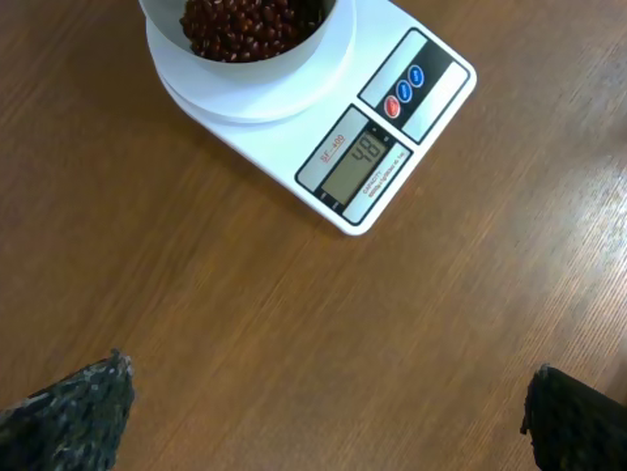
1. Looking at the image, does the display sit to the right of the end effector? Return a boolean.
true
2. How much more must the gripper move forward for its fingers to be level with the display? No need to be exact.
0.22m
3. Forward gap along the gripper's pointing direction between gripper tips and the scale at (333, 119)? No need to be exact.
0.23m
